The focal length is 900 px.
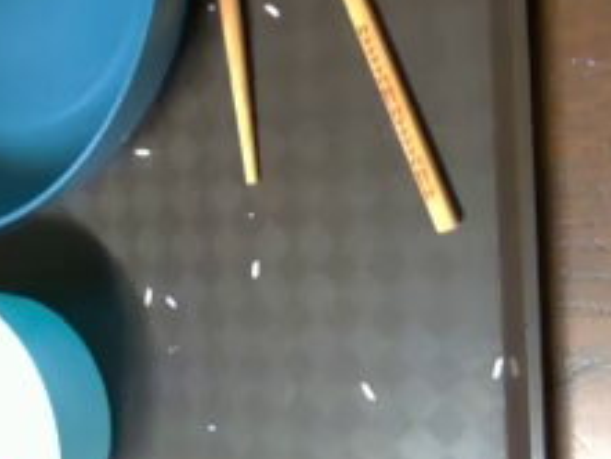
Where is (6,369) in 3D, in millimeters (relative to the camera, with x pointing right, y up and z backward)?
(-127, -59, -378)

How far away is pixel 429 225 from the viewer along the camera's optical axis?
0.963 ft

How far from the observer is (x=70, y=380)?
328 millimetres

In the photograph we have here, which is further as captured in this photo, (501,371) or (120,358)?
(120,358)

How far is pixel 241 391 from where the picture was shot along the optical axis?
33.0 centimetres

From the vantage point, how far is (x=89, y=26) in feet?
1.13

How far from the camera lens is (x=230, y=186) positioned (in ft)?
1.07

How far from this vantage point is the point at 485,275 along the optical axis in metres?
0.29

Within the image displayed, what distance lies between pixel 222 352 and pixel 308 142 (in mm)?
85

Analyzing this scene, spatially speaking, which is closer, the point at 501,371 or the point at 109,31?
the point at 501,371

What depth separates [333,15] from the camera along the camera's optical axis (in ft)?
0.99

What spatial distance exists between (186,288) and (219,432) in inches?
2.16

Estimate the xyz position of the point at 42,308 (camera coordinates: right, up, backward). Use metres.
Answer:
(-0.105, -0.031, -0.357)

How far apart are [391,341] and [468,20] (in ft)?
0.35

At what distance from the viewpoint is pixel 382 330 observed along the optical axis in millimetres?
303

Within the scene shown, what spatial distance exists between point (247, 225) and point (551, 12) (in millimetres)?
126

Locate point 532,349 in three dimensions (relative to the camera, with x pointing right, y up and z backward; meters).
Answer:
(0.069, -0.037, -0.280)

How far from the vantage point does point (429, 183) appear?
29.0 cm

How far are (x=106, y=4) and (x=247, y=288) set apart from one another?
12.3 centimetres

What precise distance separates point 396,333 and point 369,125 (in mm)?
70
